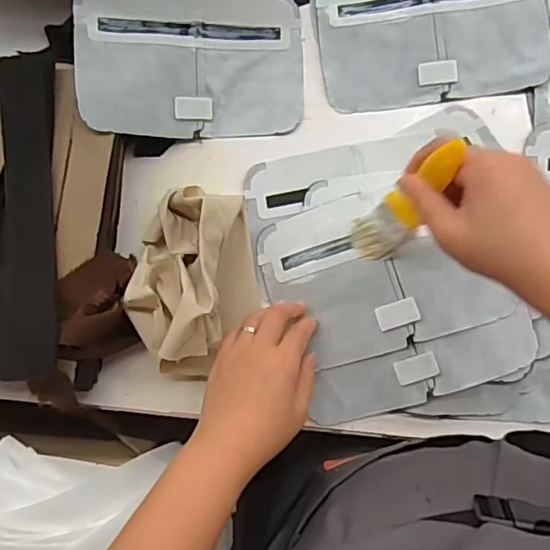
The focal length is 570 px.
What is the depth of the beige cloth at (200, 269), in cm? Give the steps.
Edges: (192, 185), (192, 377)
Physical size ~ 15.5 cm
Size in pixels = 377 - 185 = 192 px
Depth = focal length * physical size / size in pixels = 570 * 15.5 / 192 = 46.0 cm
